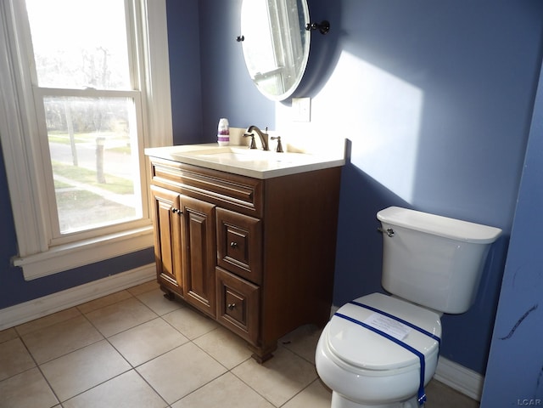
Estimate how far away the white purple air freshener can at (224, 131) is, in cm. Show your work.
Edges: (223, 117), (223, 145)
Physical size ≈ 16.7 cm
Size in pixels = 145 - 117 = 28 px
Focal length ≈ 370 px
Distance = focal length · physical size / size in pixels = 370 · 16.7 / 28 = 220.7 cm
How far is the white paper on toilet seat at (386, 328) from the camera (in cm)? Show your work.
Edges: (368, 316), (407, 335)
Physical size ≈ 14.8 cm
Size in pixels = √((407 - 368)² + (335 - 316)²) = 43 px
Distance = focal length · physical size / size in pixels = 370 · 14.8 / 43 = 127.3 cm
